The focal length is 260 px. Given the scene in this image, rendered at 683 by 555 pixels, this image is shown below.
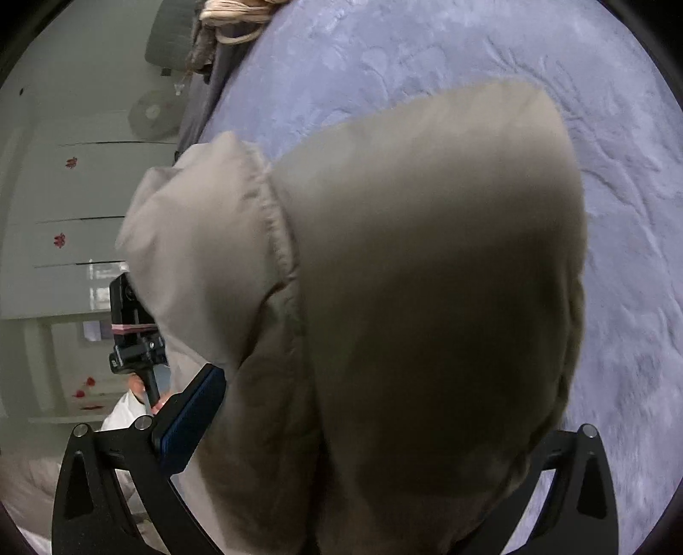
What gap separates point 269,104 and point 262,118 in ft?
0.07

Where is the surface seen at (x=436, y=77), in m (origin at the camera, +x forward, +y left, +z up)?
(0.094, -0.052, 0.111)

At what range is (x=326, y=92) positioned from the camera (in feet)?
0.54

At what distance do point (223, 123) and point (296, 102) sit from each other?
365 millimetres

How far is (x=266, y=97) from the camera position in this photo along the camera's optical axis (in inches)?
10.31

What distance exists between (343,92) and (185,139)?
3.390 ft

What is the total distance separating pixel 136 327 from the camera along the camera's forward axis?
210mm

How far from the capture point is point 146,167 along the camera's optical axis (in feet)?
5.51

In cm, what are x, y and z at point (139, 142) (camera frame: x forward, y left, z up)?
(158.4, 176.8, 136.5)

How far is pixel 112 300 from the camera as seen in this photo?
0.613 feet

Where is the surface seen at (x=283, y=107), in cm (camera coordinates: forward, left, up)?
(22.6, 5.6, 19.8)

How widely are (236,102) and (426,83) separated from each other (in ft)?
1.46

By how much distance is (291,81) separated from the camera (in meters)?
0.21

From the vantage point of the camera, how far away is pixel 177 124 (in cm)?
162.6

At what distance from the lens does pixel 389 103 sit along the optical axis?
122 millimetres

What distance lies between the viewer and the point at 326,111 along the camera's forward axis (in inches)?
6.80
